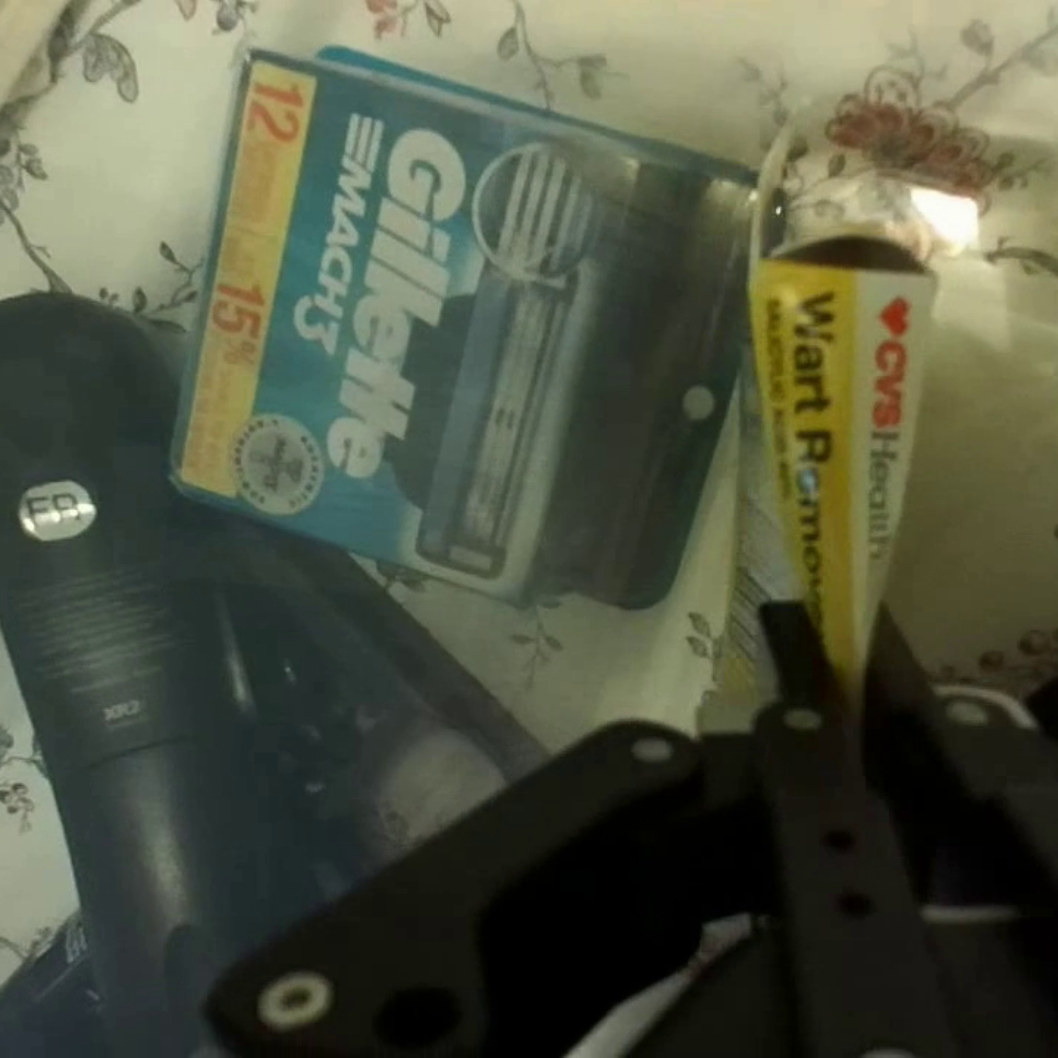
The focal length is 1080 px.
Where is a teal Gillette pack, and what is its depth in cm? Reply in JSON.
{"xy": [357, 309], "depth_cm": 21.3}
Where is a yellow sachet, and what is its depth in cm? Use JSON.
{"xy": [842, 426], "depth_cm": 14.4}
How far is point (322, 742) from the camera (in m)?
0.264
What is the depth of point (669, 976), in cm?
11.9
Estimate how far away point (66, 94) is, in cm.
25.9
